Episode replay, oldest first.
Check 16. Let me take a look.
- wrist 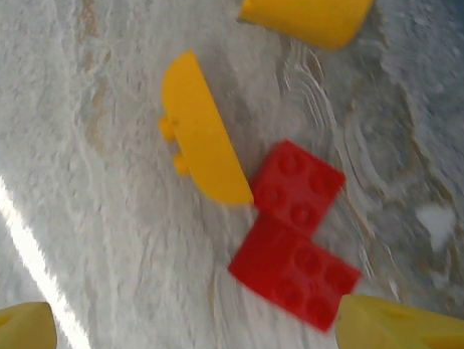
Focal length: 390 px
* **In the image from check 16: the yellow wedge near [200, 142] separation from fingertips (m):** 0.07
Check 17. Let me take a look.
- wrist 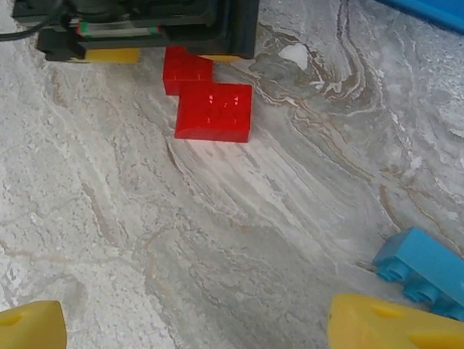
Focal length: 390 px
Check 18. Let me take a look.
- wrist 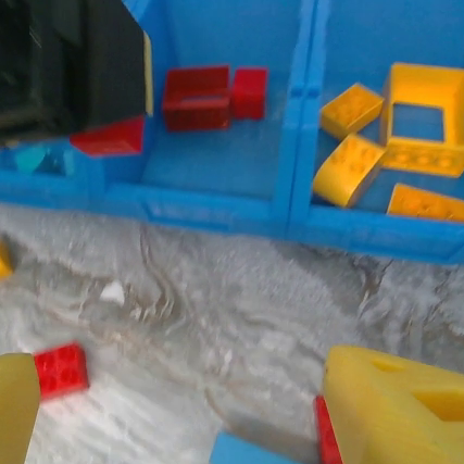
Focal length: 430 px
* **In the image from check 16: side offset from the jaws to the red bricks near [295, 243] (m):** right by 0.04
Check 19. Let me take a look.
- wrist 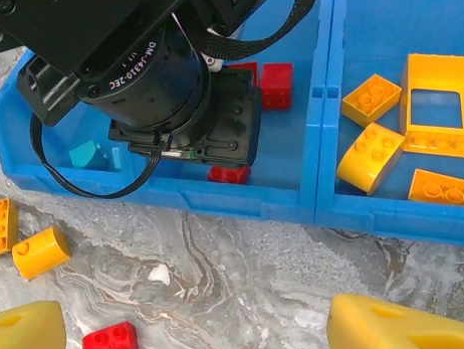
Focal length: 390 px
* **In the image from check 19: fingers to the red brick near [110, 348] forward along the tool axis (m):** 0.15
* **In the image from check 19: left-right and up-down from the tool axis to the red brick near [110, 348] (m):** left by 0.06, then down by 0.19
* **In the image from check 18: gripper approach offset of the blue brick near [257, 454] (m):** 0.09
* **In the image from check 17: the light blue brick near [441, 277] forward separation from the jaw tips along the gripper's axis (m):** 0.08
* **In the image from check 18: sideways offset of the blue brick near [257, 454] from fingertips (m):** right by 0.05
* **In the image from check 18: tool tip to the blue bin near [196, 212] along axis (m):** 0.22
